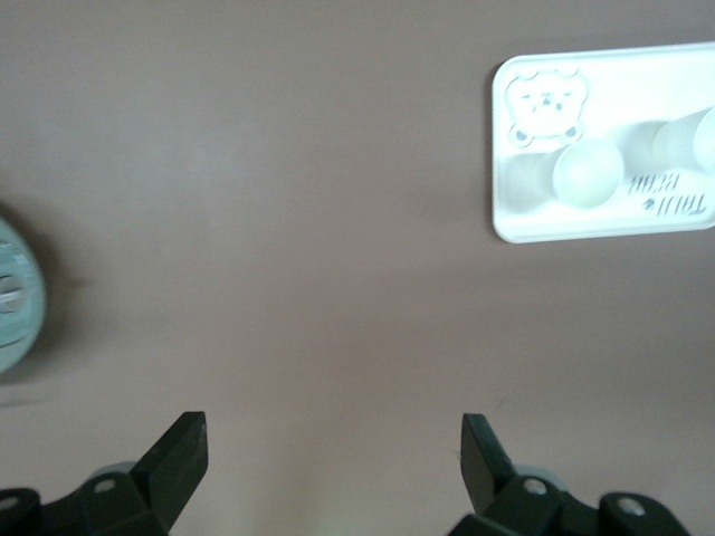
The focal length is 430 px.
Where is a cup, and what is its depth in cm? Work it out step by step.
Pixel: (684, 144)
Edge pixels: (683, 117), (683, 168)
Size in pixels = 168 − 117 = 51 px
Physical size ≈ 5.9 cm
Depth = focal length × physical size / size in pixels = 430 × 5.9 / 51 = 49.7 cm
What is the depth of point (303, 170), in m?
0.534
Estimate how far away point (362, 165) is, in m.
0.536
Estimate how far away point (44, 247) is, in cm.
54.5
